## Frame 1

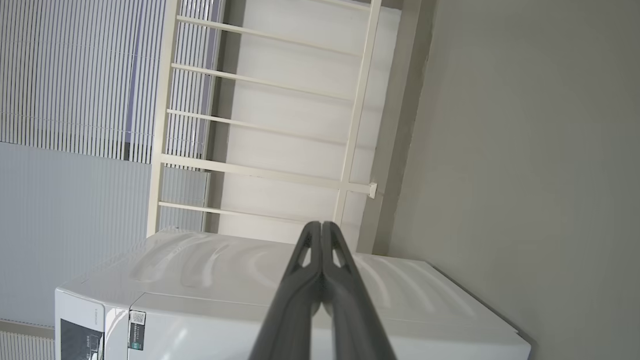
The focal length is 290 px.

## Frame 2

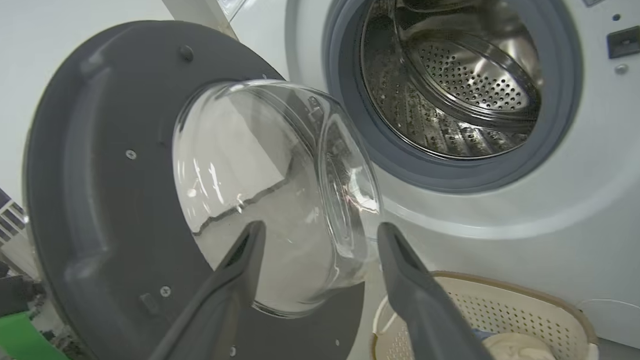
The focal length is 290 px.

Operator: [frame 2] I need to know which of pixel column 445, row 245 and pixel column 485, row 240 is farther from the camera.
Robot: pixel column 445, row 245
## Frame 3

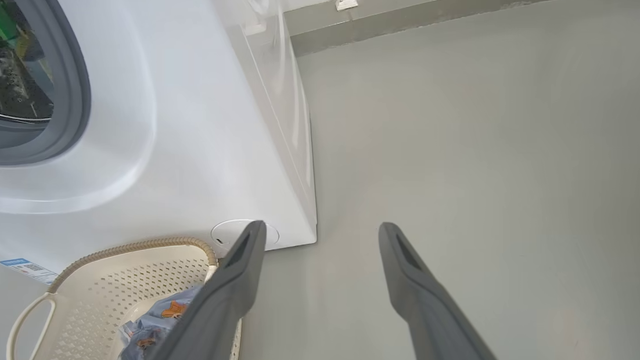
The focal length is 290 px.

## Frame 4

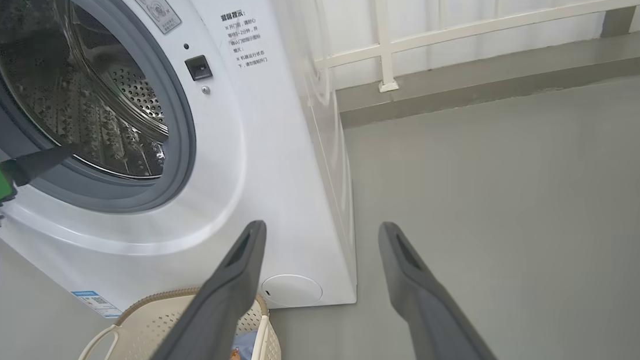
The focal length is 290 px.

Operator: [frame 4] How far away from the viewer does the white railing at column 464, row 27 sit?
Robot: 37.0 in
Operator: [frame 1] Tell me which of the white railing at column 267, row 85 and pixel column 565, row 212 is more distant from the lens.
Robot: the white railing at column 267, row 85
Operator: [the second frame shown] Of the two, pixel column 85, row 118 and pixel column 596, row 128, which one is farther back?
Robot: pixel column 596, row 128
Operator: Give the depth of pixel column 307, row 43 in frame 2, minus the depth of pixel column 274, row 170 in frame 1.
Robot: -30.9 in
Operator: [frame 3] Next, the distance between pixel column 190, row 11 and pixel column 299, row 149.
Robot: 10.0 in
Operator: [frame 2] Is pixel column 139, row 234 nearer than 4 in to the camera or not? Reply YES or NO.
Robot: NO
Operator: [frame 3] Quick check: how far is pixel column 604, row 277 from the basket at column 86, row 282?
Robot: 29.1 in
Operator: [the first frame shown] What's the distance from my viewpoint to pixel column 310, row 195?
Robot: 48.5 in
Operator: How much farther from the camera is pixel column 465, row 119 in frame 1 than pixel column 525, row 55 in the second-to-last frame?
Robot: 4.3 in
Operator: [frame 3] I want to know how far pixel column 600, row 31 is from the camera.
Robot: 27.4 in
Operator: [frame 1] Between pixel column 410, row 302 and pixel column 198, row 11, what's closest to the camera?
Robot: pixel column 410, row 302
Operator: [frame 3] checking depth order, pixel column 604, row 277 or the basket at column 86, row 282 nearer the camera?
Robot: pixel column 604, row 277
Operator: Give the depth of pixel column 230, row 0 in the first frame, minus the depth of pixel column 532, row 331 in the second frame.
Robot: 28.1 in
